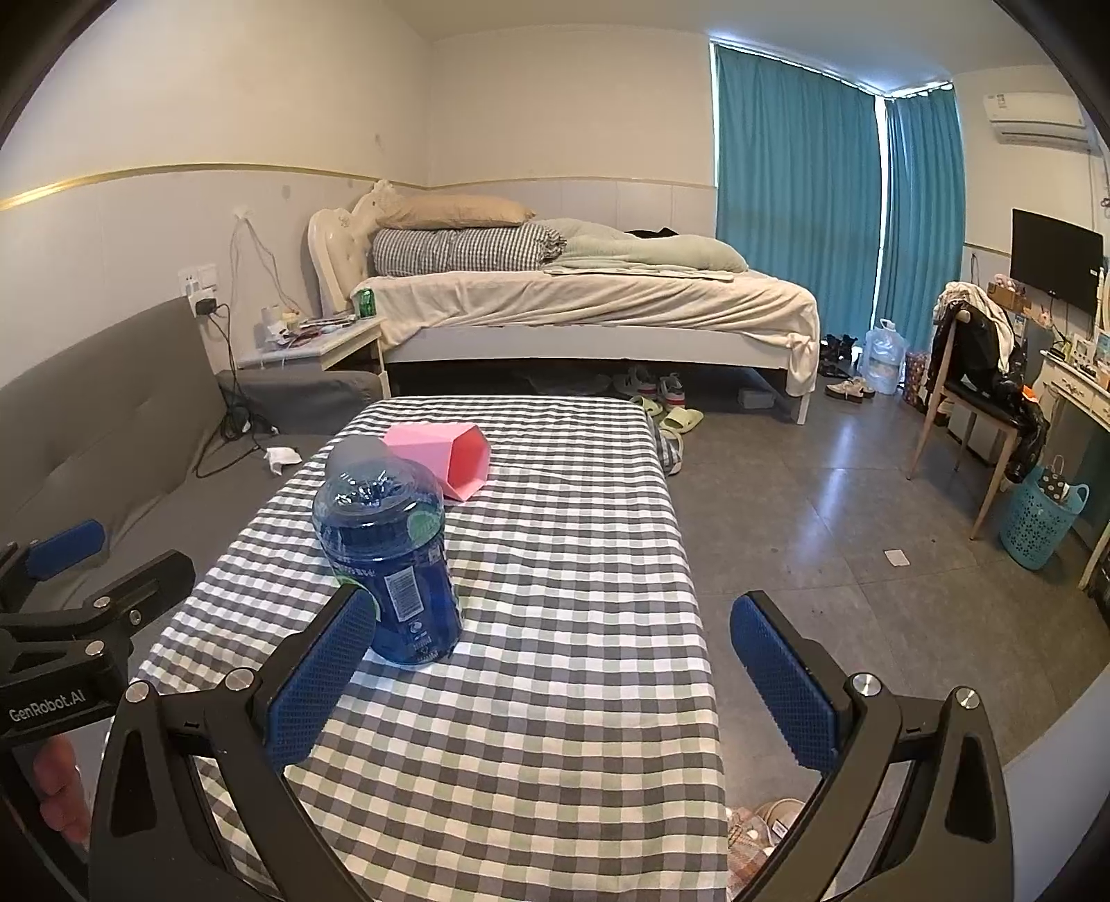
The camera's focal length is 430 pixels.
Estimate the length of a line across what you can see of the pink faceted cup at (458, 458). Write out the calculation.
Actual span ≈ 8.7 cm
Opposite edges: (416, 422), (485, 482)
Span in the image = sqrt((485 - 416)^2 + (482 - 422)^2) = 91 px
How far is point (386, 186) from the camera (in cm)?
196.8
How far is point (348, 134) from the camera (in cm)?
153.2
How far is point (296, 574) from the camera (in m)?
0.29
